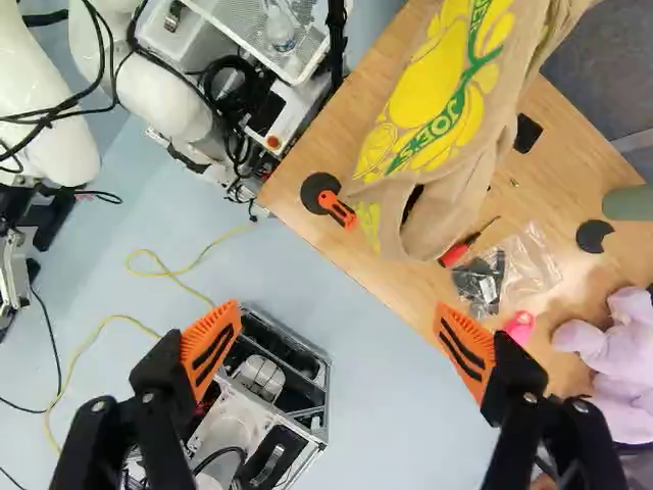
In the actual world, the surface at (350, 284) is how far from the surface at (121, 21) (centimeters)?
roughly 108.7cm
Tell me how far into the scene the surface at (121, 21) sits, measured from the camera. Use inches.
Roughly 15.2in.
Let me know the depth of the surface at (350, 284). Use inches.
Its depth is about 48.4in.
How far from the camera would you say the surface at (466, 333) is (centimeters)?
The surface at (466, 333) sits about 10.8cm away.
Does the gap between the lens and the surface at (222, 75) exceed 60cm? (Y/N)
Y
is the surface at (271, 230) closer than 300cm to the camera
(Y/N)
Y
